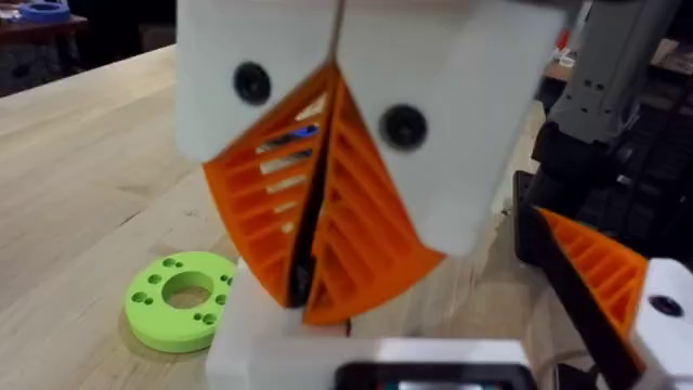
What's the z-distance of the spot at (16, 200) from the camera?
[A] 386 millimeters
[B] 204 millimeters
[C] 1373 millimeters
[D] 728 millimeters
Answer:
A
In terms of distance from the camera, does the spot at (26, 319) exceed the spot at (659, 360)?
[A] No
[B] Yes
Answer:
B
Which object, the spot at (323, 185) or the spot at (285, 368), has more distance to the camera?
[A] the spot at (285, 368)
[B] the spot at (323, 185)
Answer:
B
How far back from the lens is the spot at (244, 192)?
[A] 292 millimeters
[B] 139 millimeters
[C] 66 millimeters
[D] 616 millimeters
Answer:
B
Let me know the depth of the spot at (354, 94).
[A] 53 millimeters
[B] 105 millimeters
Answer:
B
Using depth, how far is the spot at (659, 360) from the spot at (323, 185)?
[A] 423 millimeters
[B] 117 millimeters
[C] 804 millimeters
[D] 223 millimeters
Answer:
B
